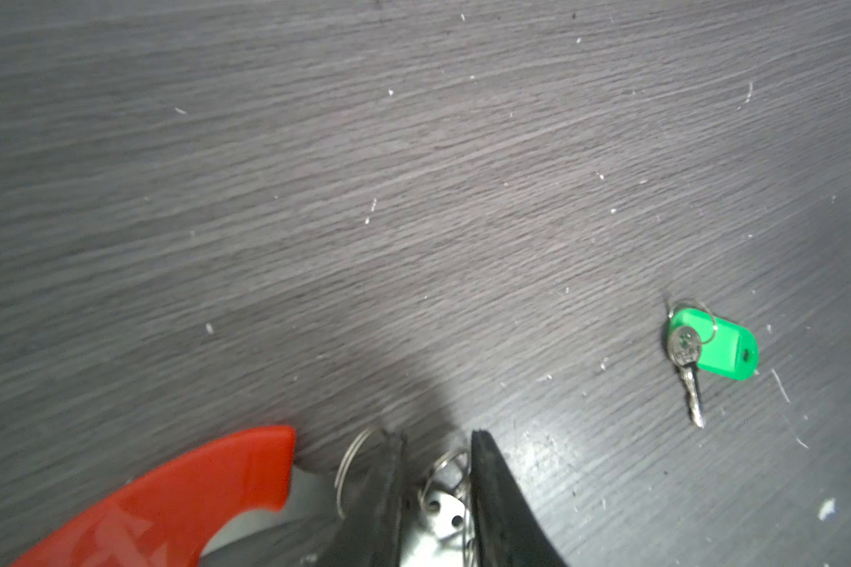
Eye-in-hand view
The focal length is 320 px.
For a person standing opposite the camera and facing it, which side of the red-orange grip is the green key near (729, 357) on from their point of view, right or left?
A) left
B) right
A
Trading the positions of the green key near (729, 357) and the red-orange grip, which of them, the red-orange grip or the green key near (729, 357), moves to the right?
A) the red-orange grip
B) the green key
A
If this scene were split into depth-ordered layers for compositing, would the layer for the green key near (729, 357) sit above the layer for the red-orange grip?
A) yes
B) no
B
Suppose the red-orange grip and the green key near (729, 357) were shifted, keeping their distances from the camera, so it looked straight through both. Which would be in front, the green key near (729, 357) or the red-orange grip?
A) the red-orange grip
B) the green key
A
